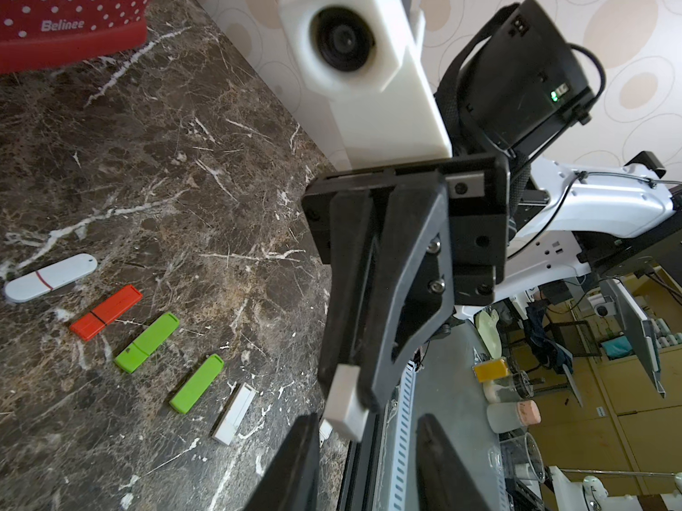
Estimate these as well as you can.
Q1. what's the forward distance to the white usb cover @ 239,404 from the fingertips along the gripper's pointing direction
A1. 0.161 m.

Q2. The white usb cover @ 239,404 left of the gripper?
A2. Yes.

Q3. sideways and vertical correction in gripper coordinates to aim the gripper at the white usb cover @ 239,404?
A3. 0.135 m to the left and 0.187 m down.

